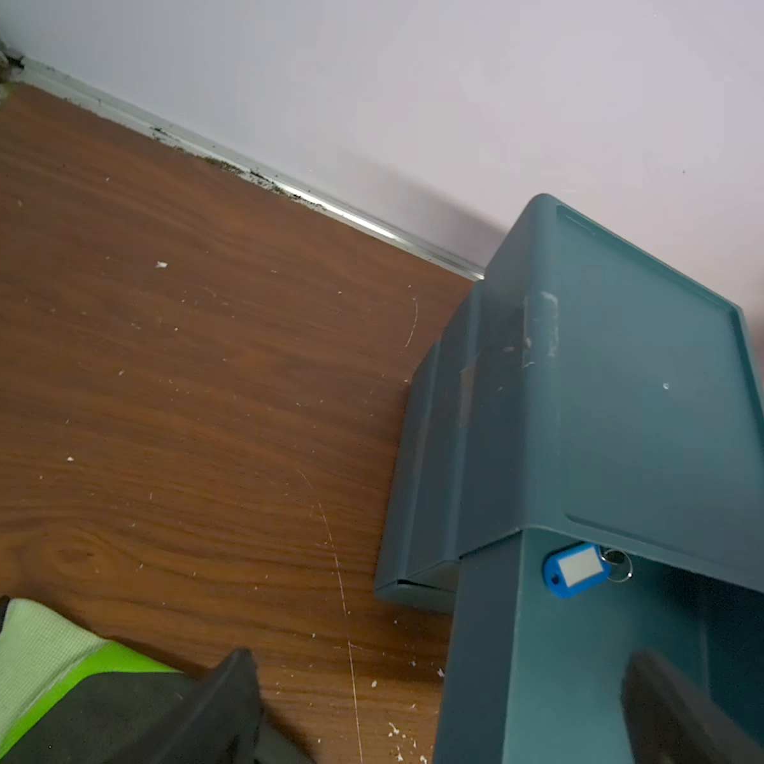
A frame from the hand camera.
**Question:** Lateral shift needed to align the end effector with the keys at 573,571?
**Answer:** 0.076 metres to the right.

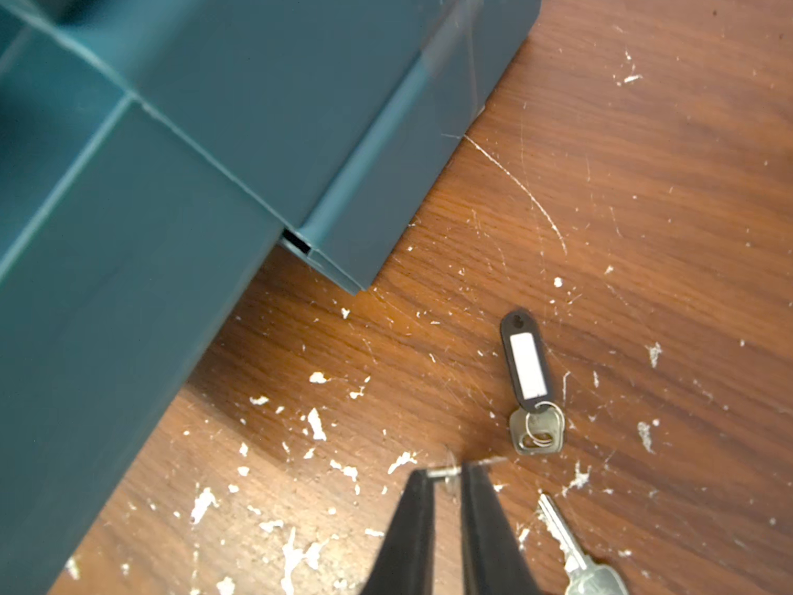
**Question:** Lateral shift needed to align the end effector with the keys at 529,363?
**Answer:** 0.052 metres to the right.

